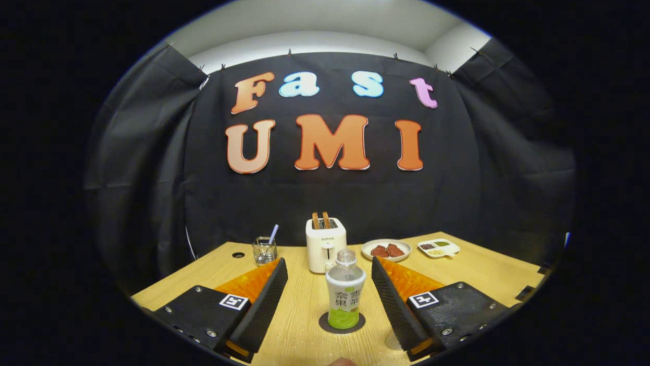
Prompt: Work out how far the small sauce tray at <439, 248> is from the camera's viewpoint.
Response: 45.7 centimetres

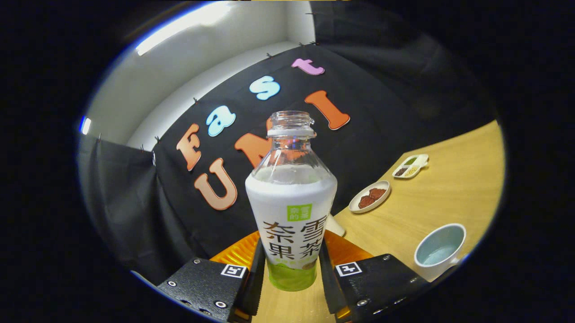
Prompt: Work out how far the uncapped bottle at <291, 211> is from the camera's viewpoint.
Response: 7.5 centimetres

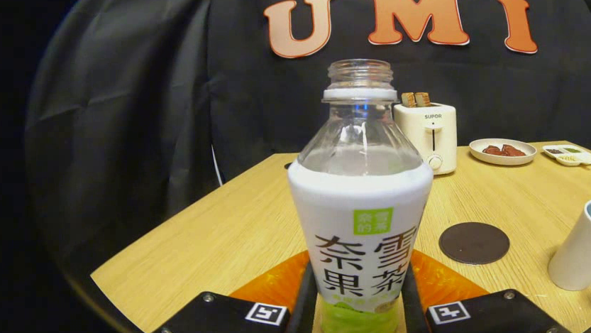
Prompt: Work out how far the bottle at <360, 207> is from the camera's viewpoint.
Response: 7.3 centimetres

